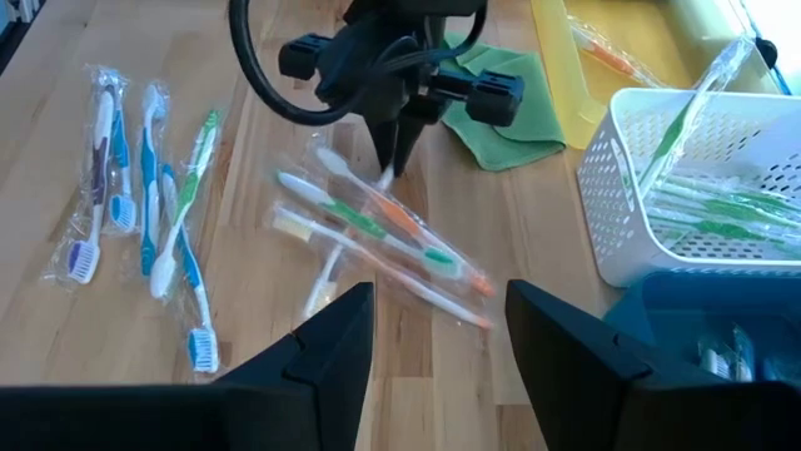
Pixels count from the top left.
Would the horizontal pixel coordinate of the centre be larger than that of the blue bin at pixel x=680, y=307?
no
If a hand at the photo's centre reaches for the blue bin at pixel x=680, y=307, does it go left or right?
right
